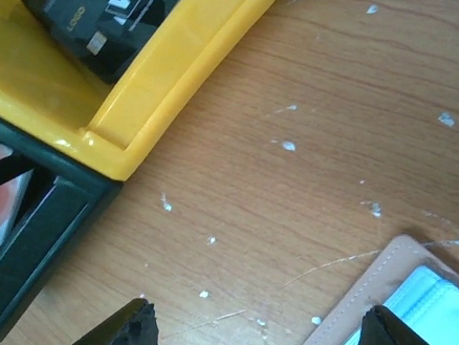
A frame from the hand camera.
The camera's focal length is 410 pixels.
Is it true that the part of the yellow plastic bin at pixel (16,71) is anywhere but the left half of the image? Answer in JSON.
Answer: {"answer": "no"}
Turning the photo upside down by flipping it top to bottom, on which side would the tan-pink folding card holder at pixel (405,254) appear, right or left? Answer in JSON.
Answer: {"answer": "right"}
Within the frame, could more equal-width items be lined up side by side to the right of the yellow plastic bin at pixel (16,71) than to its left? Answer in JSON.
Answer: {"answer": "yes"}
